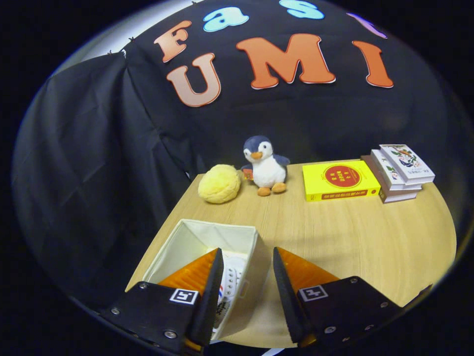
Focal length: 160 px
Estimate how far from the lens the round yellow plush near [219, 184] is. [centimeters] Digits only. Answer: 58.5
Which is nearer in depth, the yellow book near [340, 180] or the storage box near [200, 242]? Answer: storage box
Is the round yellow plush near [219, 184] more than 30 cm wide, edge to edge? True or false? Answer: False
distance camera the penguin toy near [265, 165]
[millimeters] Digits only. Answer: 569
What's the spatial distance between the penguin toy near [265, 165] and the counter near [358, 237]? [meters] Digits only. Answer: 0.406
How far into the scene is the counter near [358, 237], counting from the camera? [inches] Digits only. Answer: 13.2
